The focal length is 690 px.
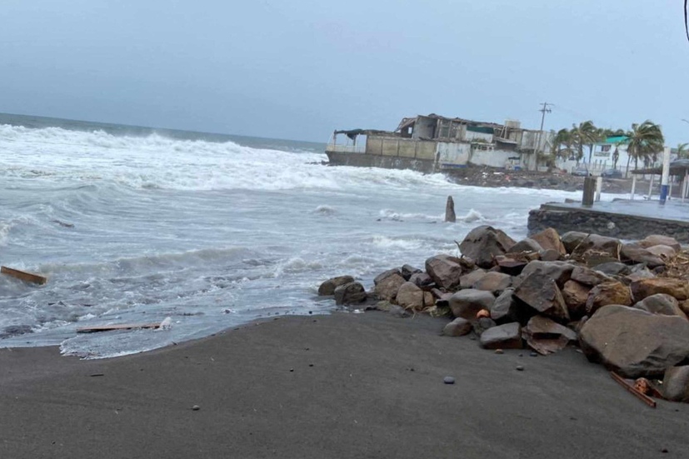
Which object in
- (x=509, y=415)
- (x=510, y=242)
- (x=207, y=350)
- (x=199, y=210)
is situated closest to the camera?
(x=509, y=415)

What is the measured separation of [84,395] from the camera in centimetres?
486

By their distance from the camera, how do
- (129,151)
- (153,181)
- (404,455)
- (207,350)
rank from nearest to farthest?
(404,455) < (207,350) < (153,181) < (129,151)

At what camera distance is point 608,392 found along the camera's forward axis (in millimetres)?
5455

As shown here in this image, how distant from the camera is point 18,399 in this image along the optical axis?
4.72 meters

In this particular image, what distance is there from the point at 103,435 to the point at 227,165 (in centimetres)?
3956

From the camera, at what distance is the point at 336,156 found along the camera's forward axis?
206ft

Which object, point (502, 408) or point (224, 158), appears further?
point (224, 158)

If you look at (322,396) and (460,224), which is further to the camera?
(460,224)

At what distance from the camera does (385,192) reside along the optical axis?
3787 cm

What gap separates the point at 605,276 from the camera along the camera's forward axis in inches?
300

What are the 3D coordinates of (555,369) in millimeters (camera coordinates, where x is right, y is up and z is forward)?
(1847, -1228, 6056)

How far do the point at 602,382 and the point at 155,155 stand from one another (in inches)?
1899

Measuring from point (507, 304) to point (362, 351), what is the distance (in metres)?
1.71

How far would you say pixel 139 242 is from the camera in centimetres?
1313

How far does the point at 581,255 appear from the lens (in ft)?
34.0

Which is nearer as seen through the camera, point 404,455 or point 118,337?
point 404,455

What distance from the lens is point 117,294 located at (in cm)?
900

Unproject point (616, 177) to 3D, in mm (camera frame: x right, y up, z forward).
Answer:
(24846, 4709, 63332)

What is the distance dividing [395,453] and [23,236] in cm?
1090

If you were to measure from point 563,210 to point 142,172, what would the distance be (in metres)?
20.5

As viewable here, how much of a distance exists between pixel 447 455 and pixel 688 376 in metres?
2.39

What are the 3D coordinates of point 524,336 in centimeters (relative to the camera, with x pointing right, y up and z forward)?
(179, -106, 686)
